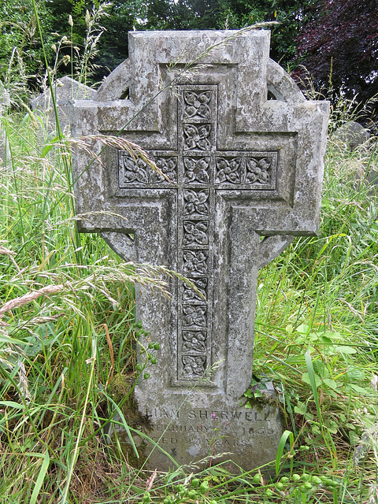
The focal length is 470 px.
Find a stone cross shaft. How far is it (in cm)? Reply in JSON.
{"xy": [201, 216], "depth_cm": 112.1}
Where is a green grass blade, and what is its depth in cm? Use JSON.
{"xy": [281, 450], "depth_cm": 102.5}
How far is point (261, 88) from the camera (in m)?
1.038
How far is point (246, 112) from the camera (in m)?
1.053
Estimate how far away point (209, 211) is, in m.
1.118
